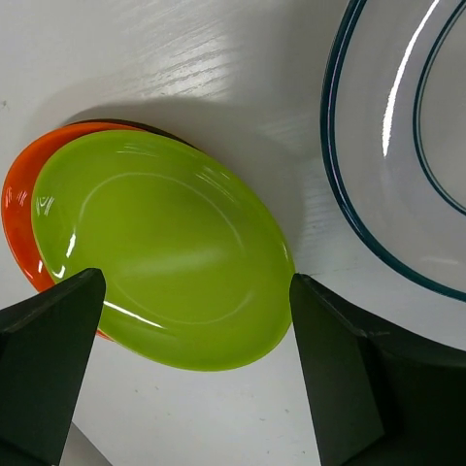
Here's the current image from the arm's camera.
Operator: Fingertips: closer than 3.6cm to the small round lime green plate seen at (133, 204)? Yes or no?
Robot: no
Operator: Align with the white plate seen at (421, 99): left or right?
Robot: In the photo, the white plate seen at (421, 99) is found to the right of the gripper.
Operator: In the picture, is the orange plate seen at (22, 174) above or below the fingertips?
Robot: The orange plate seen at (22, 174) appears above the fingertips in the picture.
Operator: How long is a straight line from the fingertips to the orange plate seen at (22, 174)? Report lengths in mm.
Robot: The Euclidean distance from the gripper fingertips to the orange plate seen at (22, 174) is 115mm.
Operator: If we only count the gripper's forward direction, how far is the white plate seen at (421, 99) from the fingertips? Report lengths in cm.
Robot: The forward distance from the fingertips along the gripper's pointing direction to the white plate seen at (421, 99) is 5.1cm.
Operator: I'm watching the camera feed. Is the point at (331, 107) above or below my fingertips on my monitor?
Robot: In the photo, the point at (331, 107) is above the fingertips.
